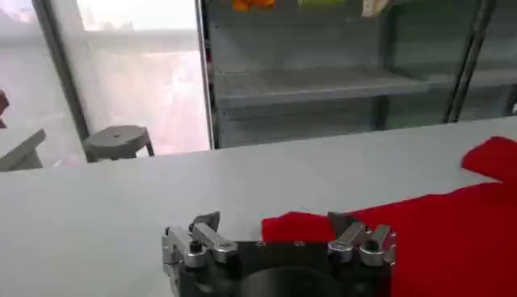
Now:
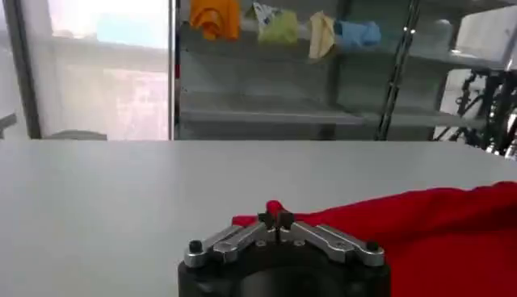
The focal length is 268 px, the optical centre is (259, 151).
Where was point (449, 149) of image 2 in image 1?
out of view
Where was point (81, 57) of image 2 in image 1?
[112, 50]
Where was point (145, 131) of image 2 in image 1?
[185, 119]
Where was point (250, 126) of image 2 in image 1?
[293, 103]
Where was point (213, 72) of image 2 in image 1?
[248, 47]
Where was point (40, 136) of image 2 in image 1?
[89, 135]
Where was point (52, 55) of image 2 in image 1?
[86, 52]
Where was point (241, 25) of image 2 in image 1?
out of view
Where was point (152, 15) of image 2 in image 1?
out of view
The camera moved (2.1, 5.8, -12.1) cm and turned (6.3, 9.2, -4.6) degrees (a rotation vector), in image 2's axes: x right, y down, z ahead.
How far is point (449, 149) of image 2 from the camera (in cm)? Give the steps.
In image 1: out of view, so can't triangulate
Depth by eye ≈ 72.8 cm
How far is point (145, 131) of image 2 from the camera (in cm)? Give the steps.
In image 1: (185, 119)
Lens distortion: small
Without the rotation = (185, 119) rotated by (-6.3, -9.2, 4.6) degrees = (139, 140)
Disparity in y = 140 − 131 = 9 px, too small to triangulate
Depth by eye ≈ 155.9 cm
